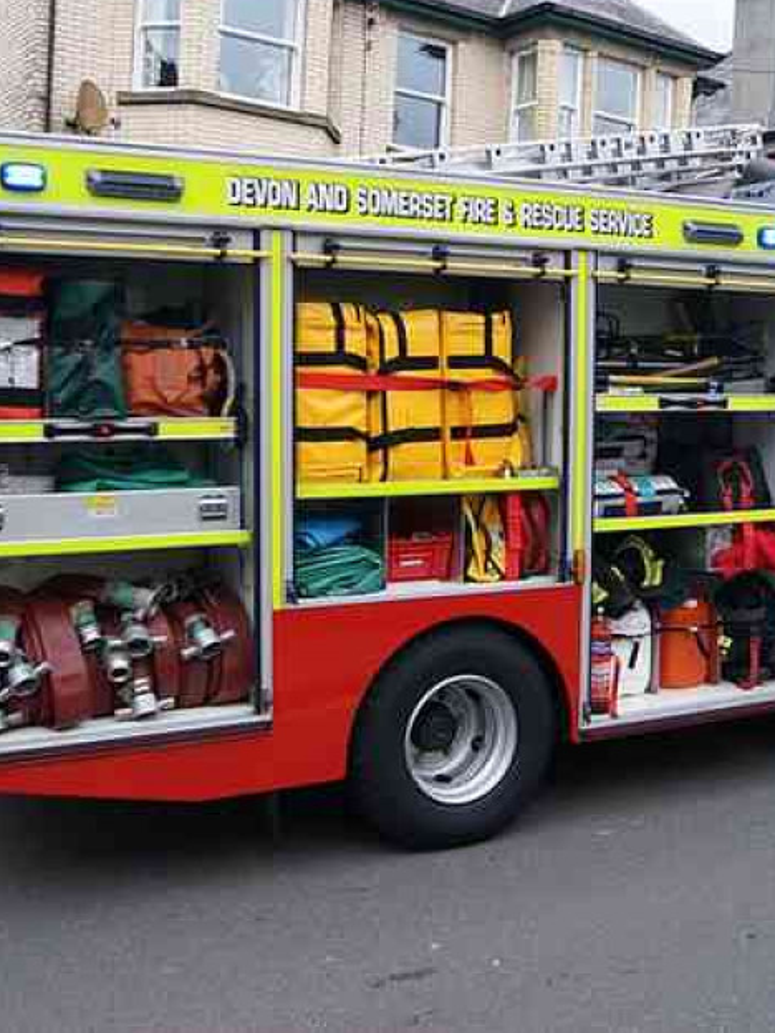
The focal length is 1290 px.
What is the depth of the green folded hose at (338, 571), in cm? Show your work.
Opposite edges: (294, 573), (384, 567)
Real size ~ 33.8 cm
Size in the image = sqrt((384 - 294)**2 + (573 - 567)**2) = 90 px
Distance from the camera = focal length * real size / size in the image = 1290 * 33.8 / 90 = 484.5 cm
